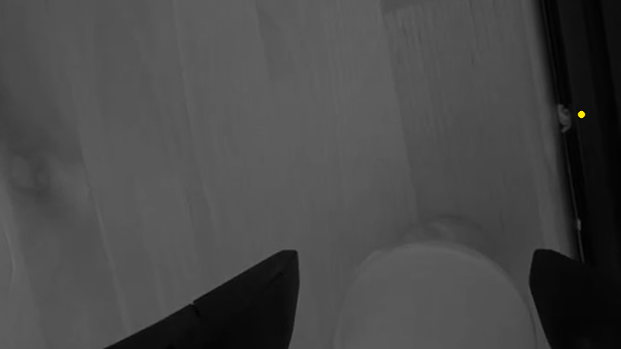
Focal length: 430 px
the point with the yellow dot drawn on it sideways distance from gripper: right: 6 centimetres
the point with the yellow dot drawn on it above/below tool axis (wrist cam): up: 3 centimetres
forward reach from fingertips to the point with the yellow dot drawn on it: 5 centimetres
